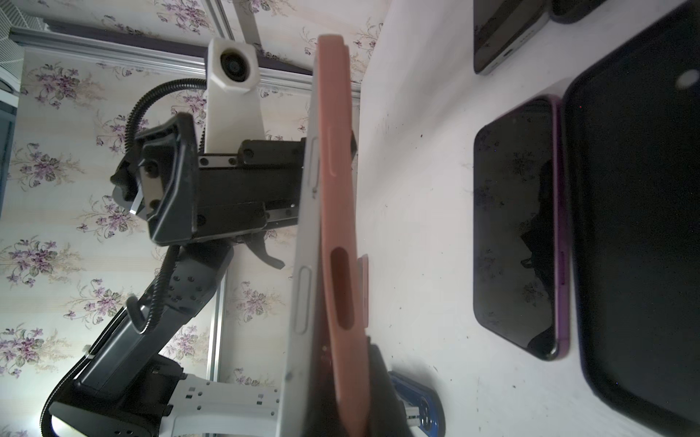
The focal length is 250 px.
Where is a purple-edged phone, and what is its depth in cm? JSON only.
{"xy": [518, 227], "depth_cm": 16.1}
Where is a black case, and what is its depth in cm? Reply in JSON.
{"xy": [644, 227], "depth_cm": 10.3}
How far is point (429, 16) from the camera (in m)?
0.325
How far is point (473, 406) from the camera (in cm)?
20.4
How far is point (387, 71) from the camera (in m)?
0.502
